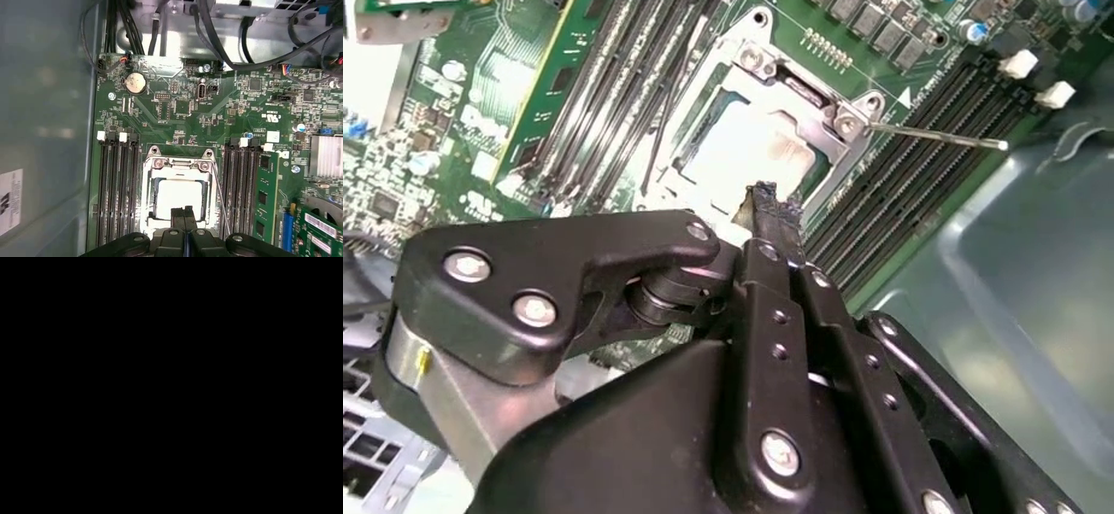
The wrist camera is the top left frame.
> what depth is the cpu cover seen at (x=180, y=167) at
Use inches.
About 8.3 in.
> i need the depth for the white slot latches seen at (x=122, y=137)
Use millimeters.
Its depth is about 197 mm.
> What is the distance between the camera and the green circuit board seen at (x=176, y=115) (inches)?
That's 8.5 in.
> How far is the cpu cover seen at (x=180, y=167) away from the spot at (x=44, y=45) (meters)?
About 0.149 m apart.
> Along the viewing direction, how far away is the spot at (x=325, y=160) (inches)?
That's 8.3 in.
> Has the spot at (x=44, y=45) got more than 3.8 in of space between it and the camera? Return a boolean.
True
